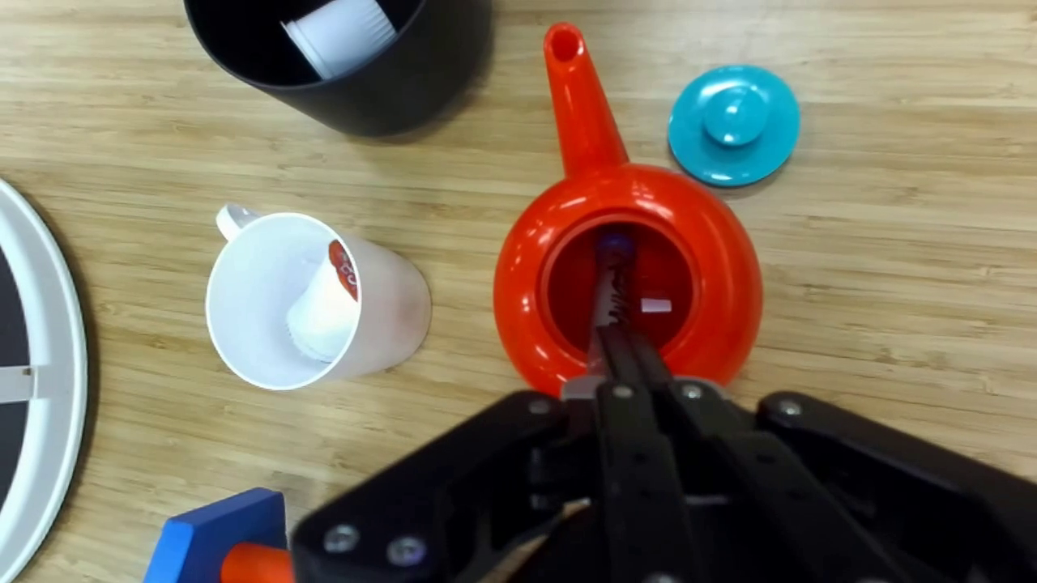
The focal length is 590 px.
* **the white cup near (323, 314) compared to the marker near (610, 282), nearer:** the marker
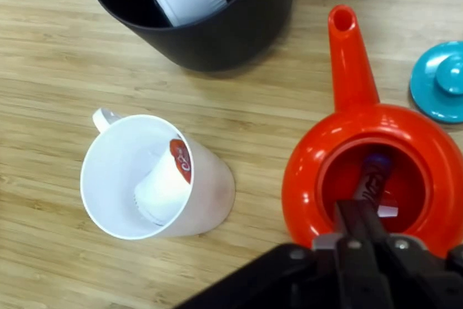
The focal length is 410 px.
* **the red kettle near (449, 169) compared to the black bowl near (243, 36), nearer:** the red kettle
